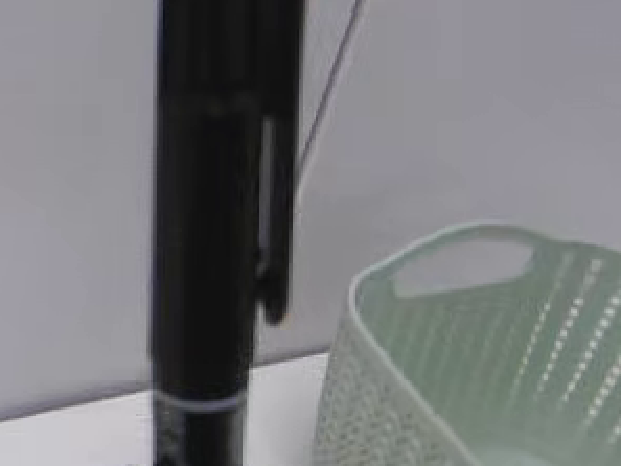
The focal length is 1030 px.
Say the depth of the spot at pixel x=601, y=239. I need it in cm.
roughly 53.0 centimeters
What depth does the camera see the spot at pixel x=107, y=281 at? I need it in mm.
roughly 343 millimeters
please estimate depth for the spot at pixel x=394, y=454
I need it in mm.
roughly 282 millimeters
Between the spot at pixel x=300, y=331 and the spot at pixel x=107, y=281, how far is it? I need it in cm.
roughly 10.7 centimeters
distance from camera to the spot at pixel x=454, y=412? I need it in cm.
roughly 39.6 centimeters
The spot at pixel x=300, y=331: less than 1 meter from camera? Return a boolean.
true
